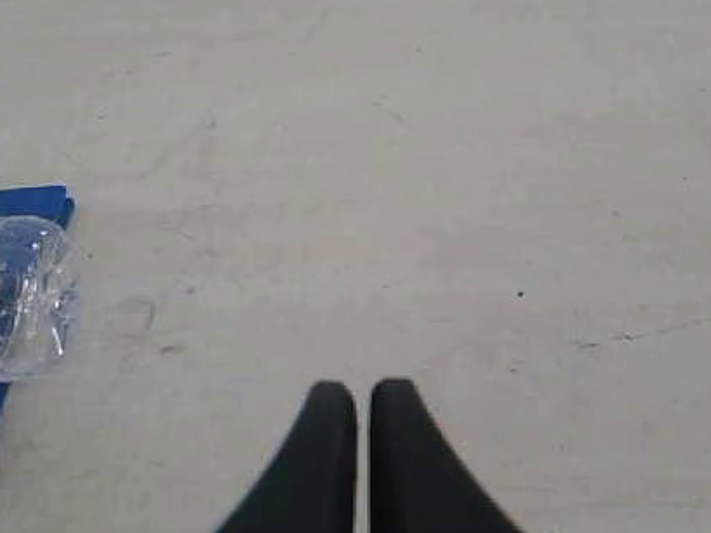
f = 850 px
Calculate the distance from the surface at [365, 230] to the surface at [402, 414]. Use millimetres. Approximately 304 mm.
dist the surface at [499, 471] to the surface at [315, 469]? Use millimetres. Approximately 222 mm.
The surface at [315, 469] further away than the surface at [244, 82]? (yes/no) No.
From the camera's point of view, is the surface at [402, 414] or the surface at [499, 471] farther away? The surface at [499, 471].
What's the spatial distance between the surface at [244, 82] and the surface at [569, 348]? Use millimetres. Approximately 286 mm.
Can you tell how far the surface at [365, 230] is from the camera? Use millimetres. Approximately 407 mm.
distance from camera to the surface at [569, 348]? Use millimetres. Approximately 338 mm.
What's the camera depth reading for the surface at [541, 342]? Use millimetres. Approximately 341 mm.
